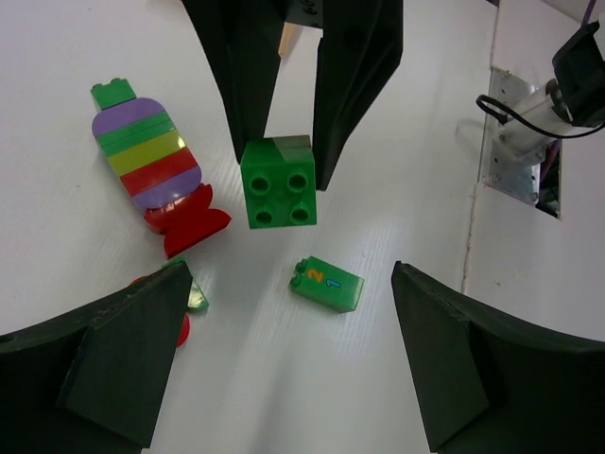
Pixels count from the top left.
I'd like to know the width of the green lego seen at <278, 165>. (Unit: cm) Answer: 3.1 cm
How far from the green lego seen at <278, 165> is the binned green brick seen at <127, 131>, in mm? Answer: 220 mm
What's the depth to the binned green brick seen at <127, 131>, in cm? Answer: 31.5 cm
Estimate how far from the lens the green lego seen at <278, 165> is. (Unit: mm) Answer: 157 mm
